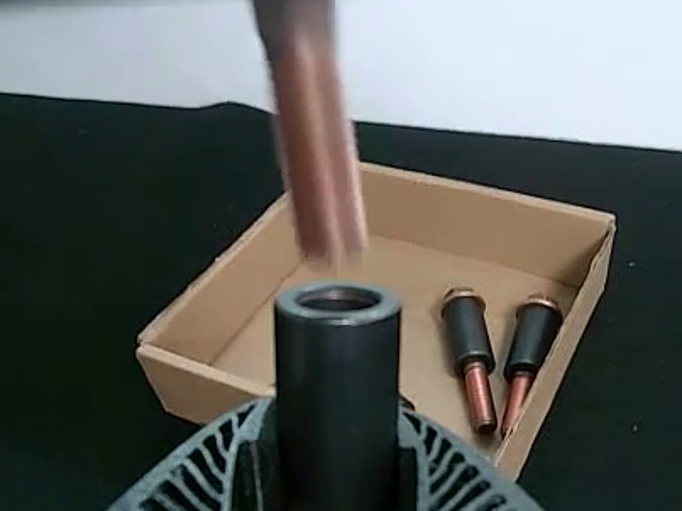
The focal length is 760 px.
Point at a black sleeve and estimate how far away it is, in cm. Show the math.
Location: (337, 347)
Endpoints: (276, 412), (396, 412)
Span in the image = 396 - 276 = 120 px
True span ~ 1.9 cm
Depth = focal length * true span / span in the image = 760 * 1.9 / 120 = 12.0 cm
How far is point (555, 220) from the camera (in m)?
0.36
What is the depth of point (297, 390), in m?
0.12
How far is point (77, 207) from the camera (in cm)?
47.8
